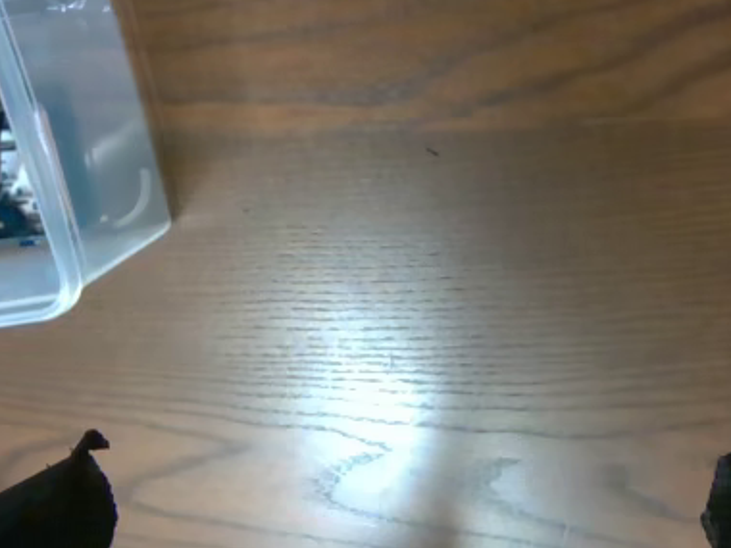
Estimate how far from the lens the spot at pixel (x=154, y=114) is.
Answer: 33 centimeters
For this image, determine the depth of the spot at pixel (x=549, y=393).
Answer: 32 centimeters
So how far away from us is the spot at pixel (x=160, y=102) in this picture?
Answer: 33 centimeters
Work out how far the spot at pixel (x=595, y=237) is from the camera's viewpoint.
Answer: 29 centimeters
